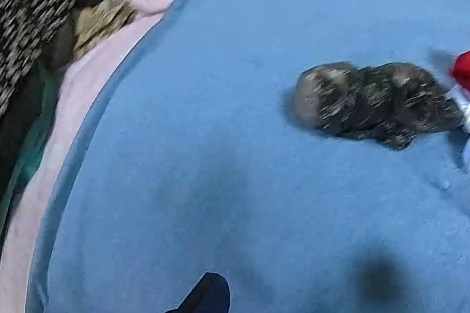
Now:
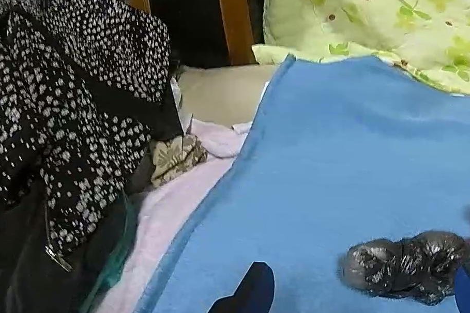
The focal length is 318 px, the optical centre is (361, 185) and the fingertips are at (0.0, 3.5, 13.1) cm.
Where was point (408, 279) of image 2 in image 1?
[373, 113]
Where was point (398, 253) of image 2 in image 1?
[362, 80]
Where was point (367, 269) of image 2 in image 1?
[324, 97]
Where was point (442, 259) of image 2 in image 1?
[413, 92]
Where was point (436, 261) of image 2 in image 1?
[406, 93]
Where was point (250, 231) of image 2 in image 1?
[181, 71]
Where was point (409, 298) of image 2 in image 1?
[370, 140]
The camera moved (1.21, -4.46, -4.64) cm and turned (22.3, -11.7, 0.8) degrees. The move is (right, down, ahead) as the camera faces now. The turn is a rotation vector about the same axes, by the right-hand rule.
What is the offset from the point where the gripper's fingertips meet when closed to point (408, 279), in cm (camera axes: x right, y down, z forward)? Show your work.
Same point in image 1: (373, 113)
Lens distortion: too large to triangulate
Depth ≈ 25.4 cm
Right of the camera ≈ 3.9 cm
Down from the camera ≈ 7.8 cm
From the fingertips = (right, down, depth) - fingertips = (3.9, 7.8, 25.4) - (0.0, 3.5, 13.1) = (3.9, 4.3, 12.3) cm
Between the fingers? no
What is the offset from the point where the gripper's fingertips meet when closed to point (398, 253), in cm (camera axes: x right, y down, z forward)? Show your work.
Same point in image 1: (362, 80)
Lens distortion: too large to triangulate
Depth ≈ 25.7 cm
Right of the camera ≈ 3.1 cm
Down from the camera ≈ 5.6 cm
From the fingertips = (right, down, depth) - fingertips = (3.1, 5.6, 25.7) - (0.0, 3.5, 13.1) = (3.1, 2.1, 12.6) cm
Between the fingers? no
